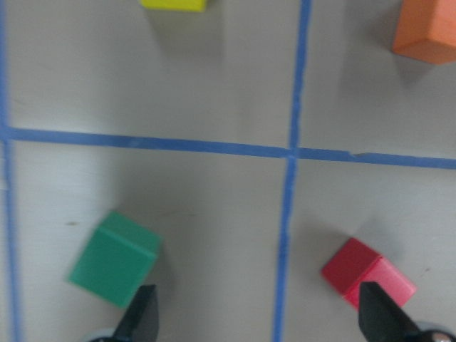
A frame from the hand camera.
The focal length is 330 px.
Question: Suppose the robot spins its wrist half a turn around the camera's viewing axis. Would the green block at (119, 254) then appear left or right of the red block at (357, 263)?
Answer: right

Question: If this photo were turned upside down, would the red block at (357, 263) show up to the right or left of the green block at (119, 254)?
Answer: left

